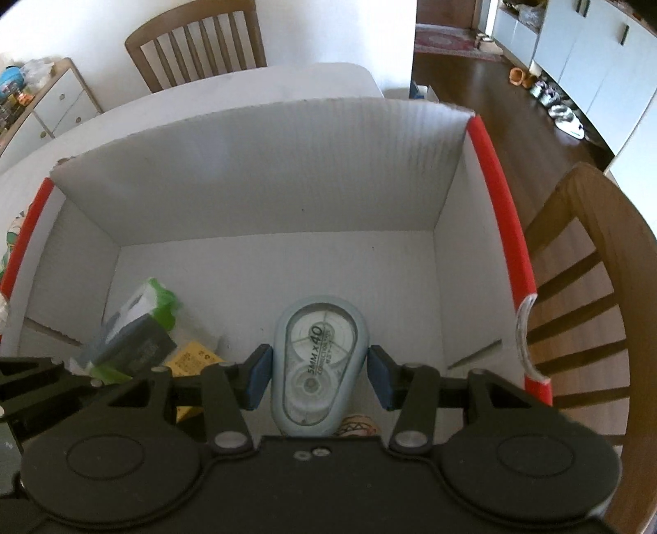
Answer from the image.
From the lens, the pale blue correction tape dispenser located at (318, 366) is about 0.134 m away.
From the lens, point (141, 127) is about 0.327 m away.
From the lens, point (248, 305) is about 0.209 m away.
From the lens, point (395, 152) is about 0.153 m away.
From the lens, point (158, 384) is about 0.077 m away.
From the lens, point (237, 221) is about 0.216 m away.
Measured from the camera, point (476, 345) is 0.133 m away.
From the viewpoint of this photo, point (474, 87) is 1.479 m away.
